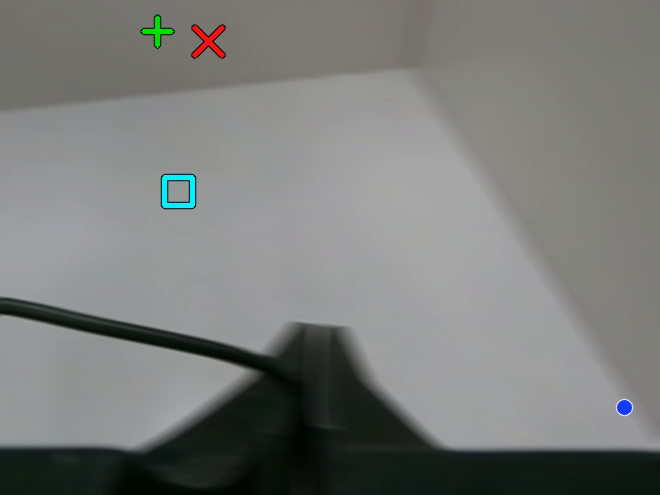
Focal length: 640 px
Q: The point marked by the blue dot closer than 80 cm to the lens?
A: yes
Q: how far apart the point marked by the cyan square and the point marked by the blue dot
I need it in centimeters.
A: about 46.4 cm
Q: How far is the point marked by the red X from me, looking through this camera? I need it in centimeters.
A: about 75.8 cm
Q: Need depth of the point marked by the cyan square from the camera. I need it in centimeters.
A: about 66.3 cm
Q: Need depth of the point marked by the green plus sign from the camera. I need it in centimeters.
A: about 73.2 cm
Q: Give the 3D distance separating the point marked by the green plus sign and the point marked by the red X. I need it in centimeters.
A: about 5.9 cm
